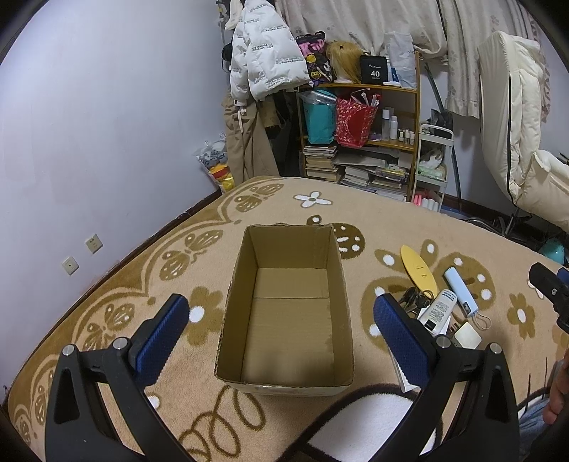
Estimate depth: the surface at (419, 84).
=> approximately 72.3 centimeters
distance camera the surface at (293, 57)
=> approximately 76.8 centimeters
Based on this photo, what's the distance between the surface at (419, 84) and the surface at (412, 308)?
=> approximately 105.2 centimeters
